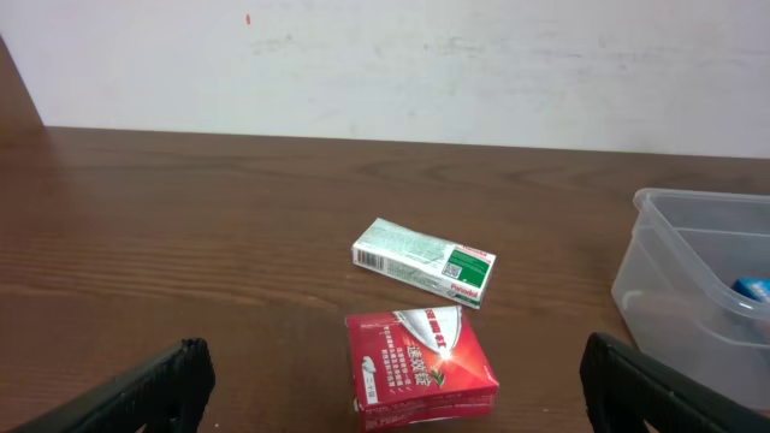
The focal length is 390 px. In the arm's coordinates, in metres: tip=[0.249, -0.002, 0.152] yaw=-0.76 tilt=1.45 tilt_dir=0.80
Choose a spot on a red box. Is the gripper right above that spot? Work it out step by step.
Red box: pixel (424, 377)
Spot straight below the gripper: below the picture
Offset right in the picture ≈ 0.030 m
Offset up in the picture ≈ 0.081 m
Picture right, in the arm's axes = (cos(yaw), sin(yaw)) = (cos(-0.76), sin(-0.76)) = (0.725, -0.689)
Picture up, in the arm's axes = (-sin(yaw), cos(yaw)) = (0.689, 0.725)
Move = offset right × picture right + offset up × picture up = 0.030 × (0.725, -0.689) + 0.081 × (0.689, 0.725) = (0.078, 0.038) m
Goal = tip + move = (0.249, -0.002) + (0.078, 0.038) = (0.327, 0.036) m
Length of the move = √(0.078² + 0.038²) = 0.087 m
Lined up (within 0.02 m)? 0.087 ≥ 0.02, so no
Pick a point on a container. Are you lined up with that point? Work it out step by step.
Container: pixel (699, 326)
Spot straight below the gripper: below the picture
Offset right in the picture ≈ 0.193 m
Offset up in the picture ≈ 0.097 m
Picture right, in the arm's axes = (cos(yaw), sin(yaw)) = (cos(-0.76), sin(-0.76)) = (0.725, -0.689)
Picture up, in the arm's axes = (-sin(yaw), cos(yaw)) = (0.689, 0.725)
Move = offset right × picture right + offset up × picture up = 0.193 × (0.725, -0.689) + 0.097 × (0.689, 0.725) = (0.207, -0.063) m
Goal = tip + move = (0.249, -0.002) + (0.207, -0.063) = (0.456, -0.065) m
Length of the move = √(0.207² + (-0.063)²) = 0.216 m
Lined up (within 0.02 m)? 0.216 ≥ 0.02, so no
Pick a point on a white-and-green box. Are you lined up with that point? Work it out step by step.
White-and-green box: pixel (434, 264)
Spot straight below the gripper: below the picture
Offset right in the picture ≈ 0.048 m
Offset up in the picture ≈ 0.195 m
Picture right, in the arm's axes = (cos(yaw), sin(yaw)) = (cos(-0.76), sin(-0.76)) = (0.725, -0.689)
Picture up, in the arm's axes = (-sin(yaw), cos(yaw)) = (0.689, 0.725)
Move = offset right × picture right + offset up × picture up = 0.048 × (0.725, -0.689) + 0.195 × (0.689, 0.725) = (0.169, 0.108) m
Goal = tip + move = (0.249, -0.002) + (0.169, 0.108) = (0.418, 0.106) m
Length of the move = √(0.169² + 0.108²) = 0.201 m
Lined up (within 0.02 m)? 0.201 ≥ 0.02, so no
